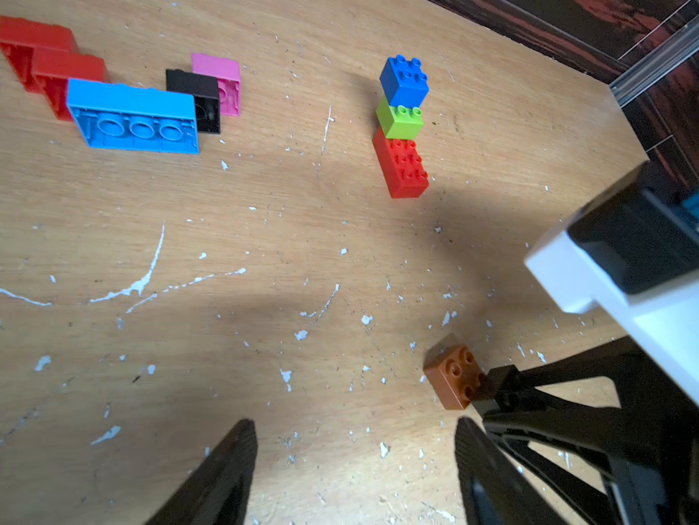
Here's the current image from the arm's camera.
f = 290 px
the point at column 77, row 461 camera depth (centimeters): 13.6
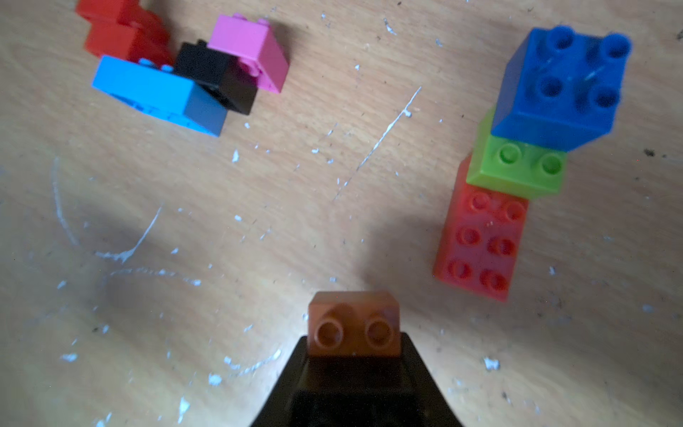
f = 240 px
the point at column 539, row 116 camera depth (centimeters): 7.7
